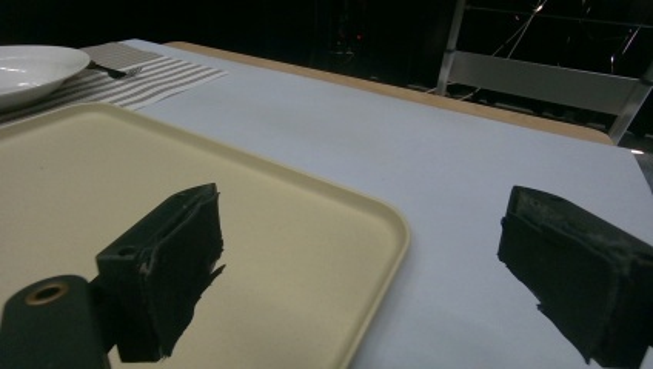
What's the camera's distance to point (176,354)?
roughly 16.2 cm
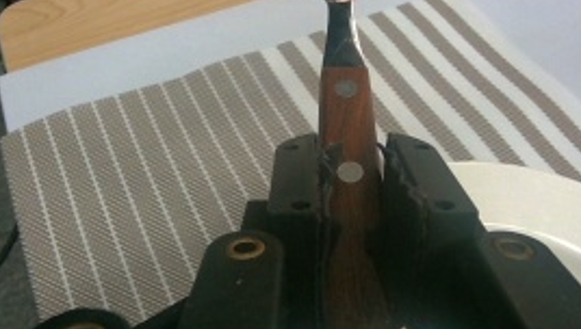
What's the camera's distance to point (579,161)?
roughly 24.9 cm
